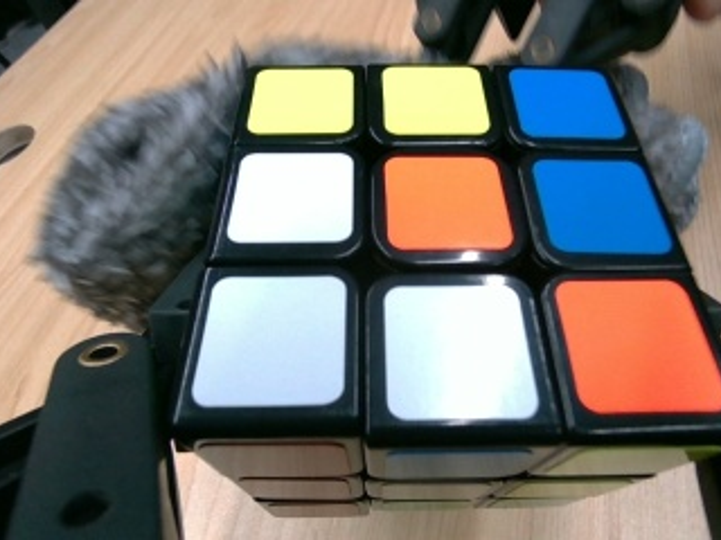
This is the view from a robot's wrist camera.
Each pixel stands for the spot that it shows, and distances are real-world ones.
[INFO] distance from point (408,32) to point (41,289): 296 millimeters
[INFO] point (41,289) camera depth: 283 millimeters
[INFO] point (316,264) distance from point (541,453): 41 millimeters
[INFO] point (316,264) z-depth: 74 millimeters
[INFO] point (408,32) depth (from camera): 359 millimeters
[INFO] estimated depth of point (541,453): 62 millimeters
